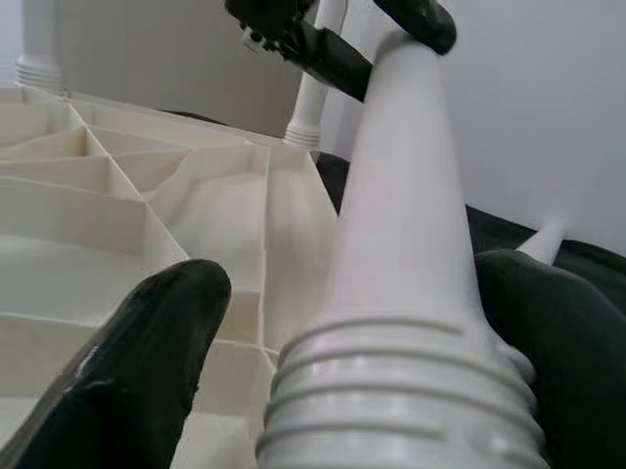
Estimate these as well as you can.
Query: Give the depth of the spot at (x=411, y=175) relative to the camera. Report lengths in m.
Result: ~0.100 m
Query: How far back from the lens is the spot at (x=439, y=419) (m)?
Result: ~0.059 m
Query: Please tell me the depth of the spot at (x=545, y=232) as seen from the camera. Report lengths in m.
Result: ~0.484 m
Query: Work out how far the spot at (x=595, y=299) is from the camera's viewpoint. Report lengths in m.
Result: ~0.064 m
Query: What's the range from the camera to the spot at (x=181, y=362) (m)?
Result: ~0.069 m
